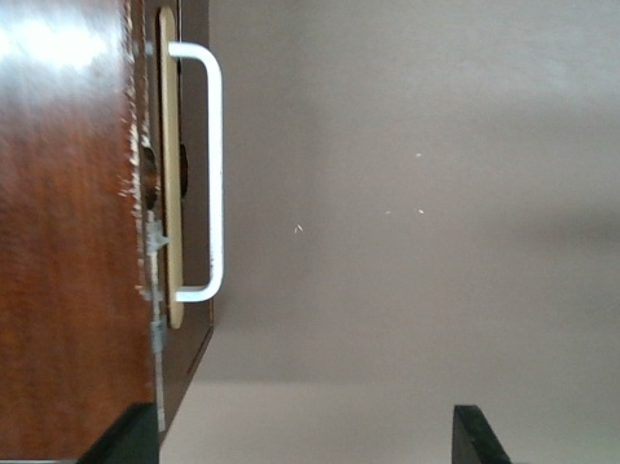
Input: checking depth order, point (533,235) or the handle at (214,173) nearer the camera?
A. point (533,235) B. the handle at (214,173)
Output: B.
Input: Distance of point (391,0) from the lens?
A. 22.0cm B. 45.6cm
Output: B.
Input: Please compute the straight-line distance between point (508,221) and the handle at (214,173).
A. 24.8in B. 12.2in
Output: B.
